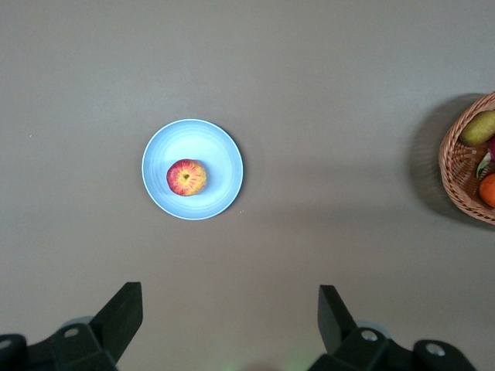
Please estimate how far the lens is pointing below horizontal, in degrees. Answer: 80°
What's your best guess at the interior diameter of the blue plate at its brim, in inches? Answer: 7.4 in
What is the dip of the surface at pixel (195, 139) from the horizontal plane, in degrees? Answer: 6°
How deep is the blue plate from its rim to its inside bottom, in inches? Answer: 0.8 in
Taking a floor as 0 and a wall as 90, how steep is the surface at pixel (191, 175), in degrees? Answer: 8°
